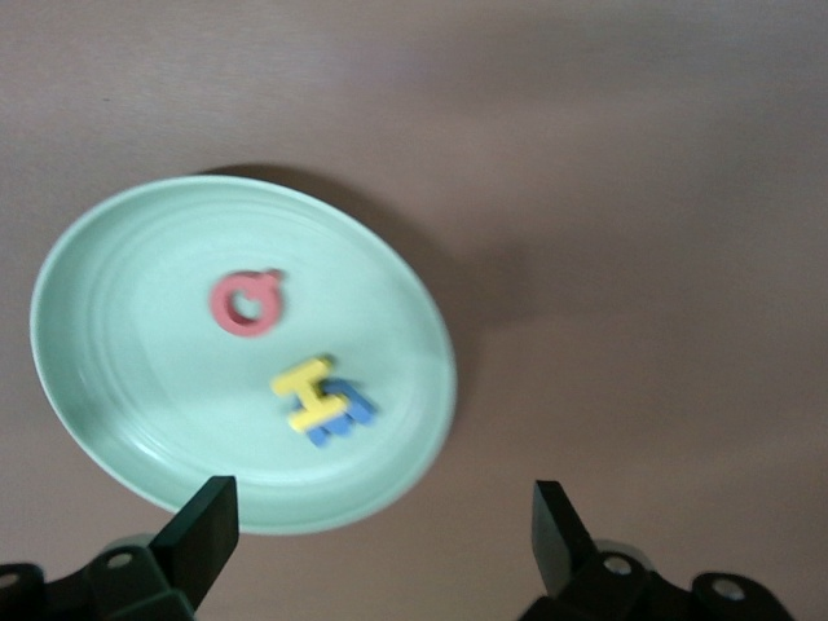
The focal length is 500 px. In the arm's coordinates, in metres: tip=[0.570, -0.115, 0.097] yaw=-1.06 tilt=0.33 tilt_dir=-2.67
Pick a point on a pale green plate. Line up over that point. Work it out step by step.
Pale green plate: pixel (131, 387)
Going straight down, the gripper lands at: (399, 358)
Error right in the picture ≈ -0.143 m
Error up in the picture ≈ -0.016 m
Picture right, in the arm's axes = (cos(yaw), sin(yaw)) = (cos(-1.06), sin(-1.06)) = (0.489, -0.872)
Picture up, in the arm's axes = (-sin(yaw), cos(yaw)) = (0.872, 0.489)
Move = error right × picture right + error up × picture up = -0.143 × (0.489, -0.872) + (-0.016) × (0.872, 0.489) = (-0.084, 0.117) m
Goal = tip + move = (0.570, -0.115) + (-0.084, 0.117) = (0.486, 0.002) m
Distance to move = √((-0.084)² + 0.117²) = 0.144 m
Lined up to begin with (within 0.02 m)? 0.144 ≥ 0.02, so no
